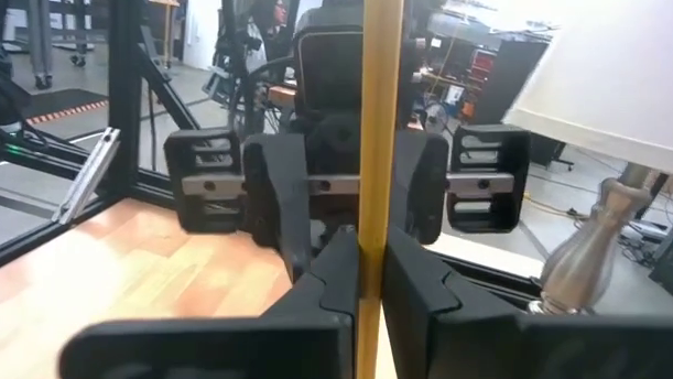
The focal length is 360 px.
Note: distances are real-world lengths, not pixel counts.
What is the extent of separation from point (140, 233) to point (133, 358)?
0.519 metres

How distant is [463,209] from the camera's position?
20.1cm

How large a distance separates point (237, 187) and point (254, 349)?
0.526 ft

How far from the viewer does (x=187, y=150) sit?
0.188 metres

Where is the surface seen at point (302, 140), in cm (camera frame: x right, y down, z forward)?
(-1.6, -2.3, 16.9)

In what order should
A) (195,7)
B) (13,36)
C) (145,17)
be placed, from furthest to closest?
(195,7) > (13,36) > (145,17)

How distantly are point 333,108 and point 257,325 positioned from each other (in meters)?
0.168

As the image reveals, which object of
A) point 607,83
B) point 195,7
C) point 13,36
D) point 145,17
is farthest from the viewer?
point 195,7

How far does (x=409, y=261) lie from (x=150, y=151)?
0.581m

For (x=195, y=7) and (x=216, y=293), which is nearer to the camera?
(x=216, y=293)

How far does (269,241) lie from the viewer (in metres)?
0.179

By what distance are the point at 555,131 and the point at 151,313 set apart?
42.4 centimetres

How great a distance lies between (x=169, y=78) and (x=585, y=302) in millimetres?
575

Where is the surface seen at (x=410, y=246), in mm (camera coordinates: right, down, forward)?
(18, 14, 86)

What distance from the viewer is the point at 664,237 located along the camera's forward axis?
317.0 centimetres

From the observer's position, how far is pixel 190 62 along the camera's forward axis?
4.398 metres

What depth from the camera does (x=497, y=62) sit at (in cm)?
377.9

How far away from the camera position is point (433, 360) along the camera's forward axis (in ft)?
0.207

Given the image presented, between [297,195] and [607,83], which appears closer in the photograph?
[297,195]

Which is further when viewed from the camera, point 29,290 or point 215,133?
point 29,290

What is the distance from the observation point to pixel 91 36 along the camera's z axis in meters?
3.584

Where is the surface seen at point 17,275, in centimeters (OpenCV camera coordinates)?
(-33.8, 9.2, 37.6)

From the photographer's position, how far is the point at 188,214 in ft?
0.639
